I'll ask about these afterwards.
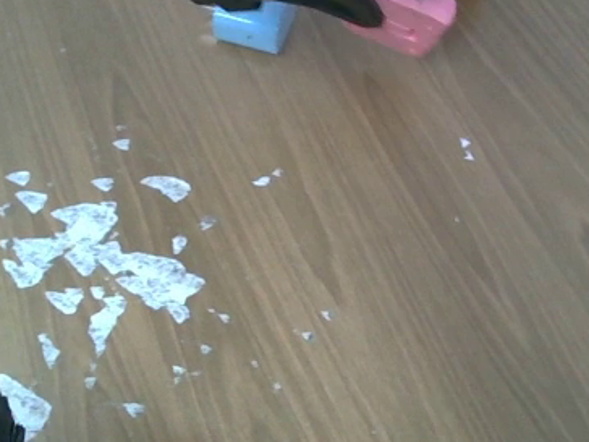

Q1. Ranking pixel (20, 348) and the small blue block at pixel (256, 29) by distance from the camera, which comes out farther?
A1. the small blue block at pixel (256, 29)

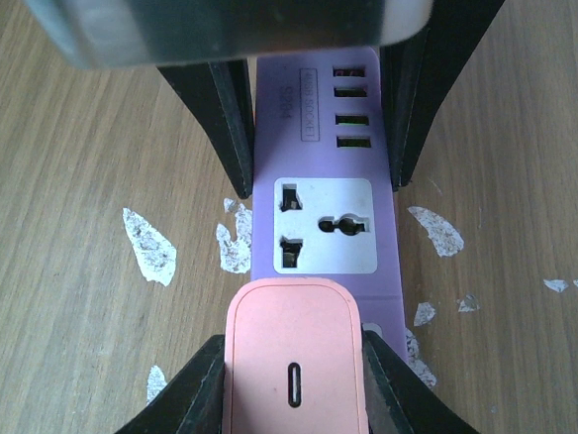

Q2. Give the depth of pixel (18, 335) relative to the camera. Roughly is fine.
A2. 6 inches

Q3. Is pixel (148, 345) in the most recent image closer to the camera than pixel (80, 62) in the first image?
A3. yes

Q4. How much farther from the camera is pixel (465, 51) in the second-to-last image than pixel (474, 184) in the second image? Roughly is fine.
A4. 9 inches

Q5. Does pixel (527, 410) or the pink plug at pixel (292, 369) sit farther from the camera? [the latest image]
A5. pixel (527, 410)

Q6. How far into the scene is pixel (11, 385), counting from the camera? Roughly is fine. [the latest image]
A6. 5 inches

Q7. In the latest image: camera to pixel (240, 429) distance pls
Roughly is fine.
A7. 3 inches

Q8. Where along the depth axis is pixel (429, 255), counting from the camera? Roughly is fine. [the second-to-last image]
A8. 13 inches

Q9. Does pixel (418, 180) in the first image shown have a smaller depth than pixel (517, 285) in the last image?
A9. no

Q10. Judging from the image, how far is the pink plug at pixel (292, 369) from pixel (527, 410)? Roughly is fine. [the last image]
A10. 5 inches

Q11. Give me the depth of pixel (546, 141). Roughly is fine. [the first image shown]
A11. 15 inches

